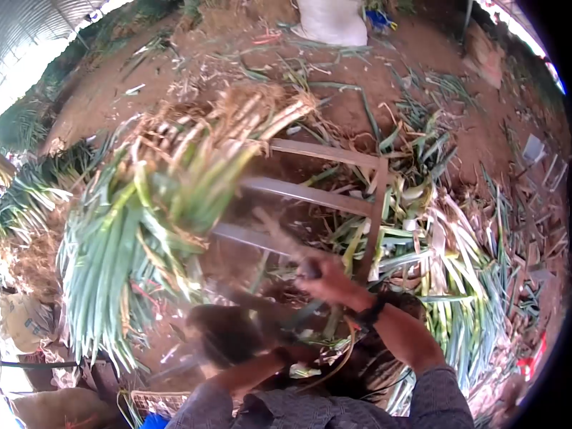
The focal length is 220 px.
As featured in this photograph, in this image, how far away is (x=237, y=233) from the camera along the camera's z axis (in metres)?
0.661

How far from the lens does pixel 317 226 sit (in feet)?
3.074

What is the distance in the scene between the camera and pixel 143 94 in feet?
4.621

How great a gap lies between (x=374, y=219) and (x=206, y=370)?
582mm

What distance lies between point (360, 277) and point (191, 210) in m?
0.499

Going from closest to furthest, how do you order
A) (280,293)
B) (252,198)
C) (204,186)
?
(204,186) → (280,293) → (252,198)

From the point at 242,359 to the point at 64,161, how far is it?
1939 mm

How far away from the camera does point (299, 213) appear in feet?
3.095

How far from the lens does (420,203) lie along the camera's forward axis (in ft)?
2.560

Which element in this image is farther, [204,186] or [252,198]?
[252,198]

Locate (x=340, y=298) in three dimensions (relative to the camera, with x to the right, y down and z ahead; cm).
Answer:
(10.3, 15.1, 37.1)

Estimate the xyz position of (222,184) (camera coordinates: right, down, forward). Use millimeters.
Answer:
(-180, -87, 609)

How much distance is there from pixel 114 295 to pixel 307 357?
53.2 centimetres

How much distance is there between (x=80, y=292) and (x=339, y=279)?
0.674 metres

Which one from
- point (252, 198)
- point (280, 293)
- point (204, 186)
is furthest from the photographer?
point (252, 198)

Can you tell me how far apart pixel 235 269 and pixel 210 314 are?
45.0cm

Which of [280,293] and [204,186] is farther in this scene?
[280,293]

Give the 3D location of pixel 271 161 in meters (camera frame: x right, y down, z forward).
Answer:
(-0.059, -0.234, 0.957)

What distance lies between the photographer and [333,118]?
3.586 ft

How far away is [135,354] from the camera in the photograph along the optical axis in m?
0.771

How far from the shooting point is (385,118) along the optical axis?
1.046 m

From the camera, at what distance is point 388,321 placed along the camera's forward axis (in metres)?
0.339
